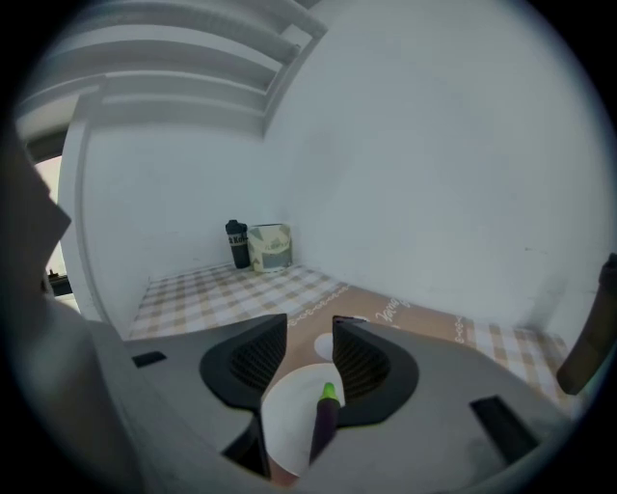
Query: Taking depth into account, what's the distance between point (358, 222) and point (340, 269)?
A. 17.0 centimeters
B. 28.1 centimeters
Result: A
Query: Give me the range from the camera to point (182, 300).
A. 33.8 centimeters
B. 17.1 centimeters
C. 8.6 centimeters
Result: A
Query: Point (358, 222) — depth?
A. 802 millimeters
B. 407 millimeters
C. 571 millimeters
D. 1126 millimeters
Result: B
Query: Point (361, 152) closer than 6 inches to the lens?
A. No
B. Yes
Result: A
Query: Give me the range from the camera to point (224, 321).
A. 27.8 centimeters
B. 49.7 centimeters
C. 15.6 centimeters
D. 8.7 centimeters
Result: A
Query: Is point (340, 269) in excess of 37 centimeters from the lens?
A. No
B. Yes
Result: B
